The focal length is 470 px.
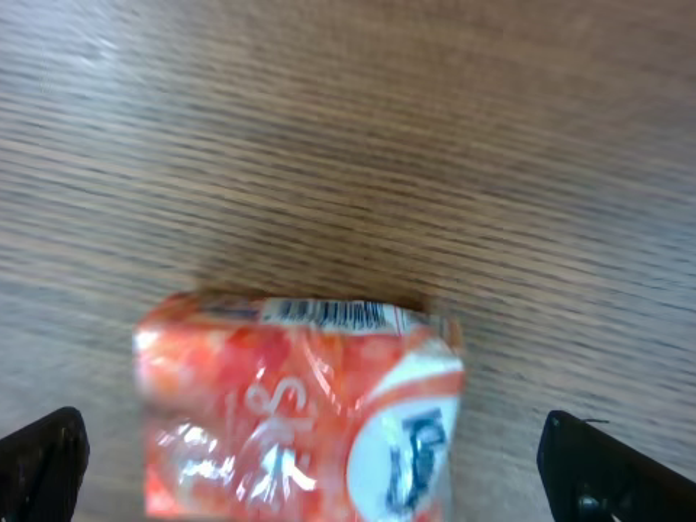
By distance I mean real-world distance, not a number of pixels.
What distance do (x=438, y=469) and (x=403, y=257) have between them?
51 mm

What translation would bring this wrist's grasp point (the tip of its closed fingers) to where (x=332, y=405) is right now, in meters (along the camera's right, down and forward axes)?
(0.004, -0.005, 0.003)

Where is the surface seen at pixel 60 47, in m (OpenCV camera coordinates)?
(-0.071, -0.053, 0.111)

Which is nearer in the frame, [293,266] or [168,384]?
[168,384]

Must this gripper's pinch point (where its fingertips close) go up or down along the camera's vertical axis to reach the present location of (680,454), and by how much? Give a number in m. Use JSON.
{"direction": "down", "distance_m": 0.020}

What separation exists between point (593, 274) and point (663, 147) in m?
0.03

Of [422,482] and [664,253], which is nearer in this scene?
[422,482]

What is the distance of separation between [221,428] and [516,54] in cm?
10.8

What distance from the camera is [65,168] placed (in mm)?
119

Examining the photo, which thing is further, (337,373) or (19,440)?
(337,373)

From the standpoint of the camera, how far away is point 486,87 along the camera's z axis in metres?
0.11

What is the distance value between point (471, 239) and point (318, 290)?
0.04 metres

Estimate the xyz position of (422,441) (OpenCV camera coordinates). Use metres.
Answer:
(0.015, 0.037, 0.098)

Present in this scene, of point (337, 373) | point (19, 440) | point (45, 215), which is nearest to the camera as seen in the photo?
point (19, 440)

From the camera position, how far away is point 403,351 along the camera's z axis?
0.328ft

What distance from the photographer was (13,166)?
0.12m

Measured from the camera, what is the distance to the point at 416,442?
0.322 feet

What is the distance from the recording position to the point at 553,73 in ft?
0.37

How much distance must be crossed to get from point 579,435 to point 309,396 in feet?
0.17

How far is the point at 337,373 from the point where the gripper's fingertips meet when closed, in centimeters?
1.3

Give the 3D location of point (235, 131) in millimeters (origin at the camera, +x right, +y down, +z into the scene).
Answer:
(-28, -32, 116)

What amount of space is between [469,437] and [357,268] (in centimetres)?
6.0

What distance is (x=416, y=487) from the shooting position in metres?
0.10

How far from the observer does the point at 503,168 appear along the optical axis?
11.8 cm

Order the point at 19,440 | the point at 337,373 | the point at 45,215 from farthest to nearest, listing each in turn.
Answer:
1. the point at 45,215
2. the point at 337,373
3. the point at 19,440

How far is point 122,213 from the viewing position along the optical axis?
0.12 m

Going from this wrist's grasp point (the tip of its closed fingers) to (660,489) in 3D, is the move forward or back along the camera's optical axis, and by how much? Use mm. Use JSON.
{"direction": "back", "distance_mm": 27}
